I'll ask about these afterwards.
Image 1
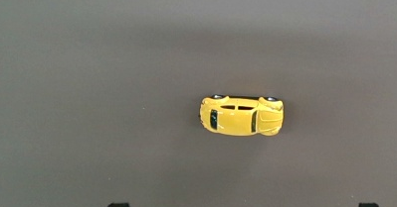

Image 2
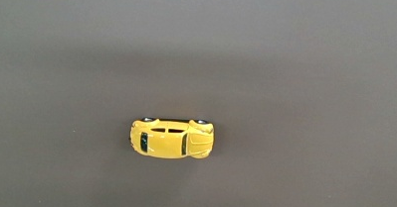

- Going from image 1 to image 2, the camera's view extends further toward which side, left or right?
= right
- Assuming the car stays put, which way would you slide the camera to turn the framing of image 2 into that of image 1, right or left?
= left
